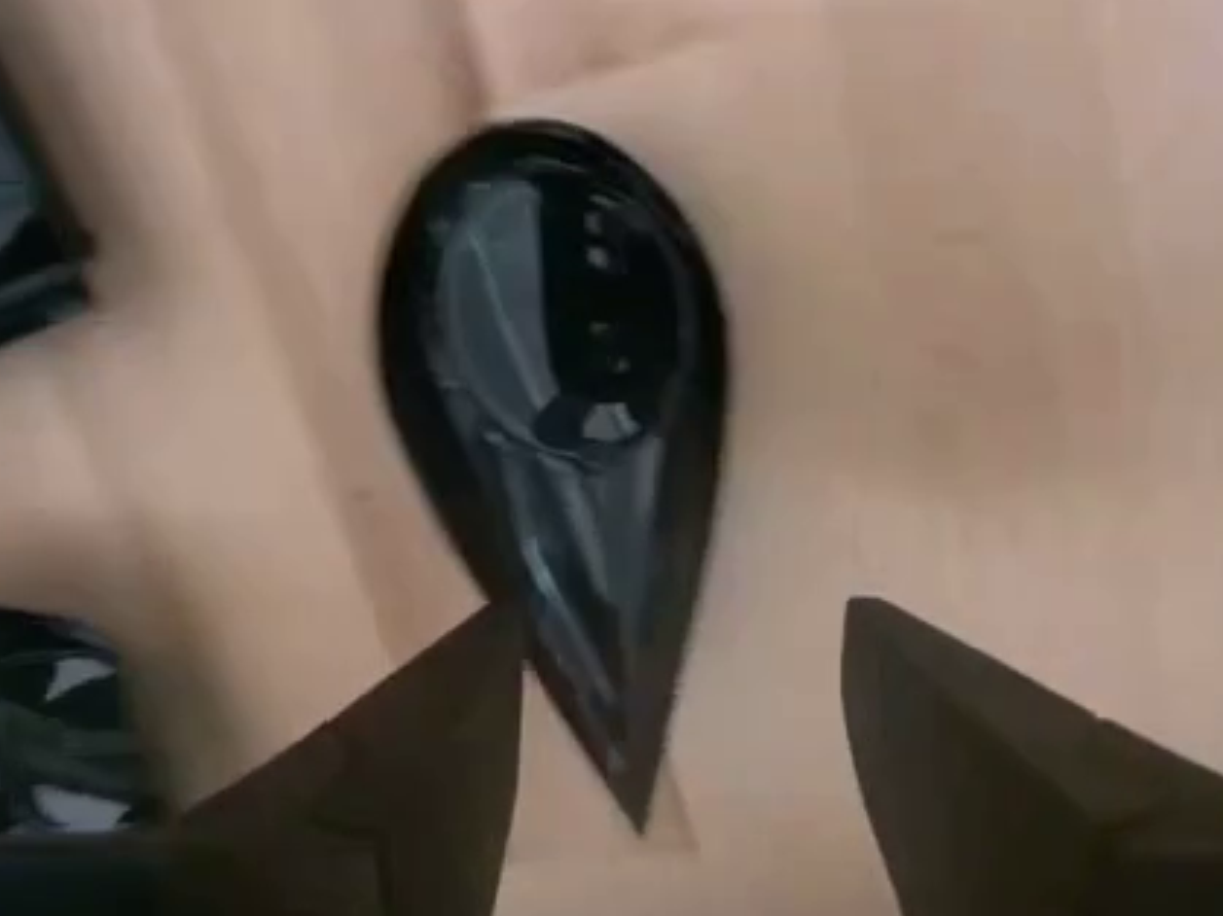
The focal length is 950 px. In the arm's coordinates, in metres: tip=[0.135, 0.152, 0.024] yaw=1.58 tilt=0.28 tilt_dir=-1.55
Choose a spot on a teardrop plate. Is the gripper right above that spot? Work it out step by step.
Teardrop plate: at (558, 427)
Spot straight below the gripper: (737, 526)
Error right in the picture ≈ -0.023 m
Error up in the picture ≈ 0.018 m
Picture right, in the arm's axes = (cos(yaw), sin(yaw)) = (cos(1.58), sin(1.58)) = (-0.009, 1.000)
Picture up, in the arm's axes = (-sin(yaw), cos(yaw)) = (-1.000, -0.009)
Move = error right × picture right + error up × picture up = -0.023 × (-0.009, 1.000) + 0.018 × (-1.000, -0.009) = (-0.018, -0.023) m
Target = tip + move = (0.135, 0.152) + (-0.018, -0.023) = (0.117, 0.129) m
Distance to move = √((-0.018)² + (-0.023)²) = 0.029 m
Lined up (within 0.02 m)? 0.029 ≥ 0.02, so no
